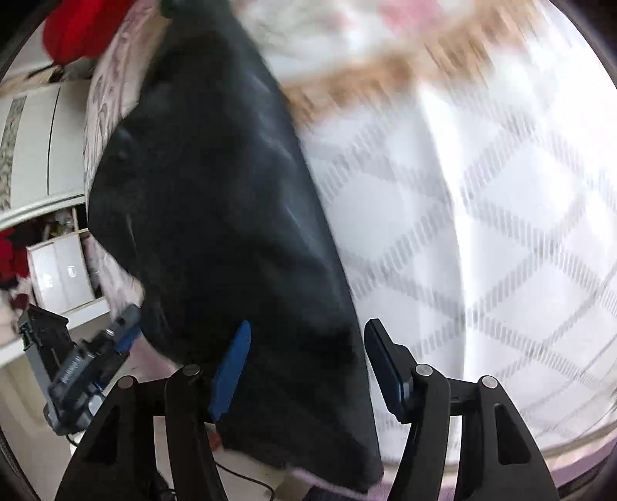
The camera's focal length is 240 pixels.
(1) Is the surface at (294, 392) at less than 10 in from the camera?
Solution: Yes
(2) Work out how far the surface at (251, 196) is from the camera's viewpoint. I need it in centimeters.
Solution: 10.9
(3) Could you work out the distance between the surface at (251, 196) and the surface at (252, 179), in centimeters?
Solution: 0.9
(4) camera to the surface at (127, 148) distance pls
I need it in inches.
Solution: 4.7
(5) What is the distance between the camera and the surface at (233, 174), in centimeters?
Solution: 10.8
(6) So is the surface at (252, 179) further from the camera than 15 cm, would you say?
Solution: No
